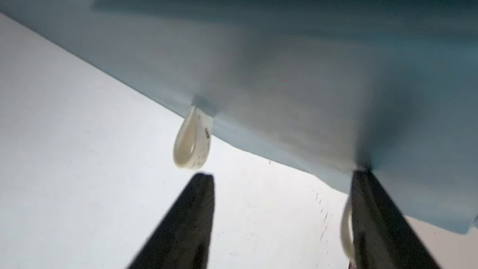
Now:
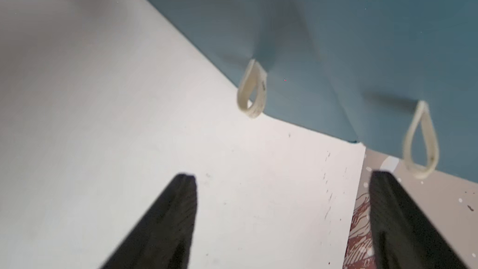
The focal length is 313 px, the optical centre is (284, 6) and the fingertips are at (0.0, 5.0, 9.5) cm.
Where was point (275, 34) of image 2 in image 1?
[207, 81]
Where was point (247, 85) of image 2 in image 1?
[187, 135]
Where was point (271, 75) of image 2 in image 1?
[219, 118]
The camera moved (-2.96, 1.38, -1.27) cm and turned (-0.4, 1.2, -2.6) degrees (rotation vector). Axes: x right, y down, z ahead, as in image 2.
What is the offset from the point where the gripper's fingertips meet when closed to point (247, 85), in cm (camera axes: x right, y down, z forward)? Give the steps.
Same point in image 1: (187, 135)
Lens distortion: small
With the camera's turn undone = (187, 135) rotated by (0.4, -1.2, 2.6) degrees = (174, 129)
Disparity in x = 174 - 247 = -73 px
Pixels from centre = 174 - 284 = -110 px
Depth = (focal length * move right - pixels from centre * move ahead) / disparity = (313 * (-2.96) - (-110) * (-1.27)) / (-73) = (-926.48 - 139.7) / (-73) = -1066.18 / (-73) = 14.6 cm
Right of the camera ~ -1.7 cm
Down from the camera ~ 3.5 cm
From the fingertips = (right, down, depth) - fingertips = (-1.7, 3.5, 14.6) - (0.0, 5.0, 9.5) = (-1.7, -1.5, 5.1) cm
If I closed now, would that point be between the fingertips? no
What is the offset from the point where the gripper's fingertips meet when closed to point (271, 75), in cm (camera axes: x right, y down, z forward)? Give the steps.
Same point in image 1: (219, 118)
Lens distortion: small
With the camera's turn undone = (219, 118) rotated by (0.4, -1.2, 2.6) degrees = (207, 113)
Disparity in x = 207 - 271 = -64 px
Pixels from centre = 207 - 284 = -77 px
Depth = (focal length * move right - pixels from centre * move ahead) / disparity = (313 * (-2.96) - (-77) * (-1.27)) / (-64) = (-926.48 - 97.79) / (-64) = -1024.27 / (-64) = 16.0 cm
Right of the camera ~ -0.6 cm
Down from the camera ~ 3.3 cm
From the fingertips = (right, down, depth) - fingertips = (-0.6, 3.3, 16.0) - (0.0, 5.0, 9.5) = (-0.6, -1.7, 6.5) cm
If I closed now, would that point be between the fingertips? no
